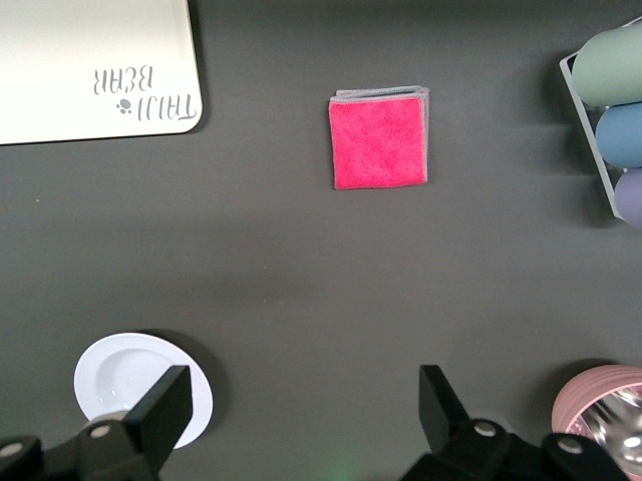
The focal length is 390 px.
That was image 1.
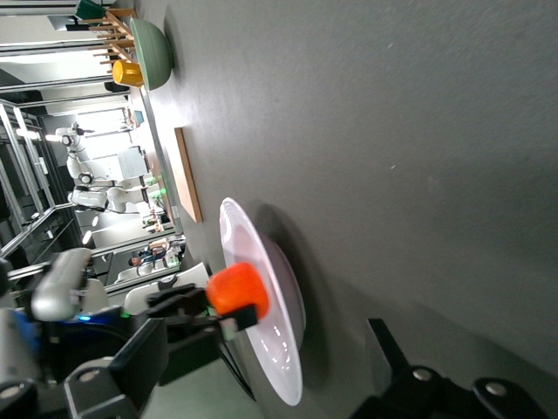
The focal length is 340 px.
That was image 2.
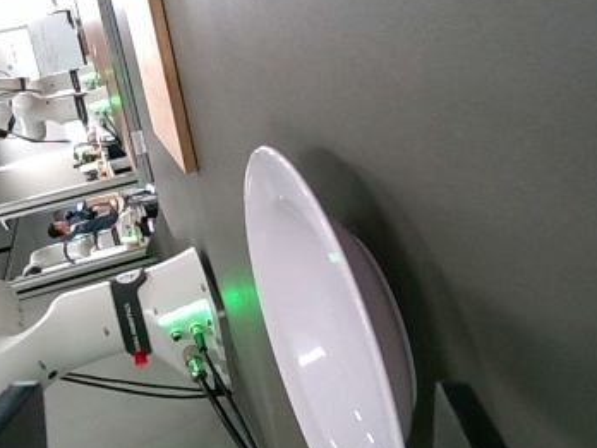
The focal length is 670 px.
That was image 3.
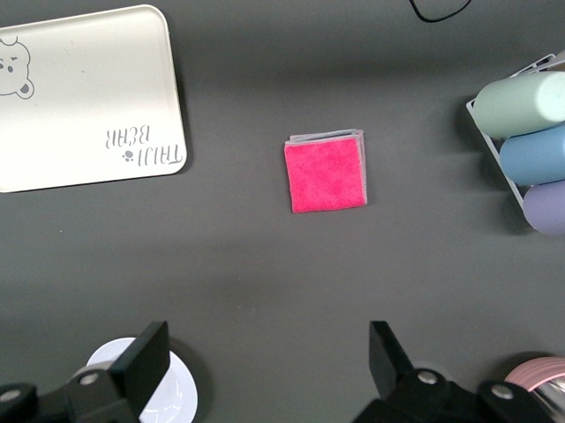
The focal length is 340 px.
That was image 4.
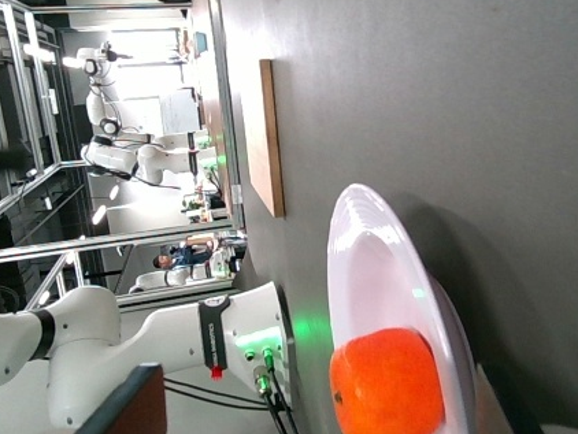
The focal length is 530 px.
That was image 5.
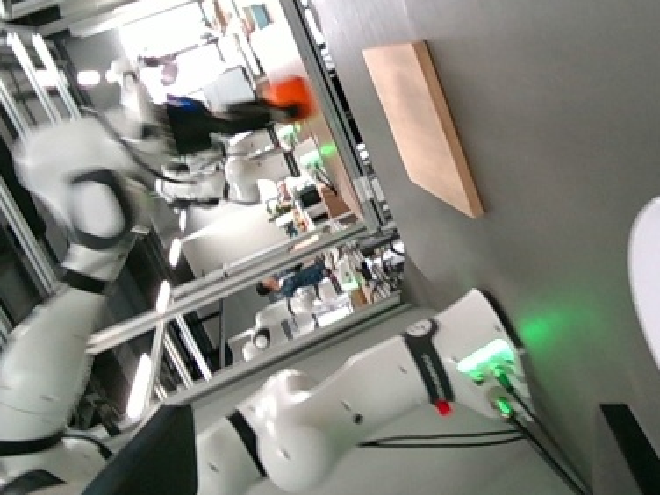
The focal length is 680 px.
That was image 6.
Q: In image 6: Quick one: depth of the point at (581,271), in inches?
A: 24.7 inches.
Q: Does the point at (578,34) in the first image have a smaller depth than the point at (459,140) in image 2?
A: Nope.
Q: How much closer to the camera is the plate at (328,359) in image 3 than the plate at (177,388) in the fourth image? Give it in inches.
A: 8.1 inches.
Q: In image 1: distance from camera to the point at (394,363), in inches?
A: 23.6 inches.
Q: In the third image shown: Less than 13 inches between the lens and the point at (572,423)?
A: Yep.
